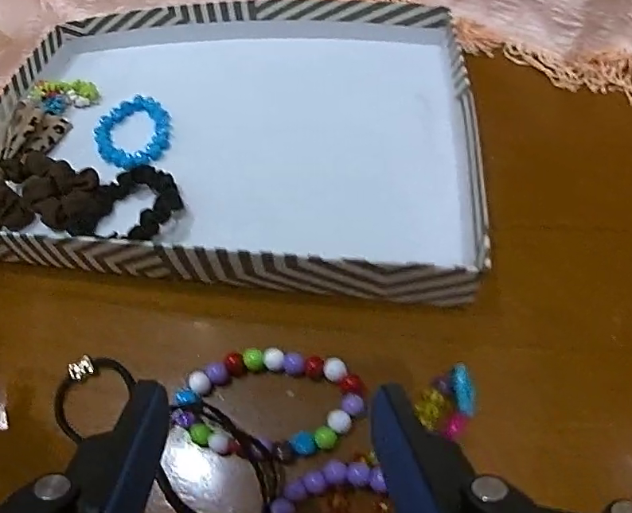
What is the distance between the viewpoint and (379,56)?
0.339m

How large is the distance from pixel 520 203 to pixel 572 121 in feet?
0.322

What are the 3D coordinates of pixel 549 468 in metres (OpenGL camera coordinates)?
(0.105, -0.091, -0.183)

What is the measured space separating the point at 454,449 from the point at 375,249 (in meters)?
0.165

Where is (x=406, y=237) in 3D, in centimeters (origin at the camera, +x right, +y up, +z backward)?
(4.7, 1.0, -25.2)

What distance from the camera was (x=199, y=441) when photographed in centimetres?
19.4

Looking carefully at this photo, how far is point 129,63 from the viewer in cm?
36.1

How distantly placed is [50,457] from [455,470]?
0.198 metres

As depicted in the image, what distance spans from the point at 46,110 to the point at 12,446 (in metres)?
0.246

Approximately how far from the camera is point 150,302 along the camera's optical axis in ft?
0.793

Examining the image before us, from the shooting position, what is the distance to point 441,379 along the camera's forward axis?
0.678ft

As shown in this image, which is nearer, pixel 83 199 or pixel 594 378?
pixel 594 378

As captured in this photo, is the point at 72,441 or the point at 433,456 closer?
the point at 433,456

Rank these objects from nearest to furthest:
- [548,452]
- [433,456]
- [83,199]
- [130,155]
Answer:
1. [433,456]
2. [548,452]
3. [83,199]
4. [130,155]

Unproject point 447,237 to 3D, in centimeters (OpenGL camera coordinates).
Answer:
(7.0, 1.0, -25.1)

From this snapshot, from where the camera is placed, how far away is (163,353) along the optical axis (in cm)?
22.5

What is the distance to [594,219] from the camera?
0.255 metres

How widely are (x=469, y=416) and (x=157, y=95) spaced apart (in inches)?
11.69

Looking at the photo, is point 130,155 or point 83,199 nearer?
point 83,199

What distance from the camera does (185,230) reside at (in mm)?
264

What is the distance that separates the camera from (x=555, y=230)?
0.252 metres

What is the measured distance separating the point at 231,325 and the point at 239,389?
0.033 m

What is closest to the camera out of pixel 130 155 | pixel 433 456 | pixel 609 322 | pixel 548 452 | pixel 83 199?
pixel 433 456
